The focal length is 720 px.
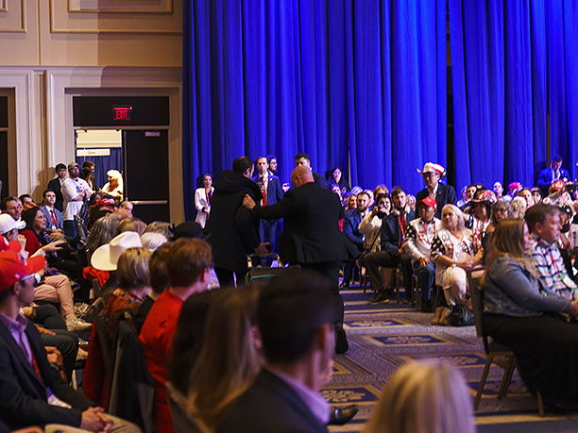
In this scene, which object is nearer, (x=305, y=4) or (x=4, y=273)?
(x=4, y=273)

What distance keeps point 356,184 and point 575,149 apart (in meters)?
4.66

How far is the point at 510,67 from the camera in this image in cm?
1494

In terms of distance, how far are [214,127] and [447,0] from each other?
562cm

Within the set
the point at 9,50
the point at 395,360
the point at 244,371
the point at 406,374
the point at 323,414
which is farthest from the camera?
the point at 9,50

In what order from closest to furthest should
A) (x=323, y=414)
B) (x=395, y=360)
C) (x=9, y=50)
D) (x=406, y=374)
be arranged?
1. (x=406, y=374)
2. (x=323, y=414)
3. (x=395, y=360)
4. (x=9, y=50)

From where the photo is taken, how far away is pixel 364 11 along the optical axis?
14.2m

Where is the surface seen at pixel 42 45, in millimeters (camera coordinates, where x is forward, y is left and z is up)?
(13541, 4699, 3266)

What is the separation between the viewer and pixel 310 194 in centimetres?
598

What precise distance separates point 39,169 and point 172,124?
2729mm

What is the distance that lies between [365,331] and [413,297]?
1.95 meters

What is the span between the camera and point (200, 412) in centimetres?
194

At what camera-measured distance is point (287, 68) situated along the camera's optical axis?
14.1 m

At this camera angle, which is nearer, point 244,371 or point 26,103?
point 244,371

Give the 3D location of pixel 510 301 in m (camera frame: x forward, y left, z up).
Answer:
(4.30, -1.32, -0.51)

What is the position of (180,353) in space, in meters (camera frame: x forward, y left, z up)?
(2.33, 0.35, -0.45)

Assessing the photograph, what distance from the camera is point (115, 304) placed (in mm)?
3445

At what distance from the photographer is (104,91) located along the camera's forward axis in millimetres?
13894

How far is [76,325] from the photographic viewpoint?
4940 mm

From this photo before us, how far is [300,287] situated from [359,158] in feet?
42.4

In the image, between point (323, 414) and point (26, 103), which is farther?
point (26, 103)

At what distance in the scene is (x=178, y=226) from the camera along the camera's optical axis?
6.15m

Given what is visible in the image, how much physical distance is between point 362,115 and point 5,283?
1202cm
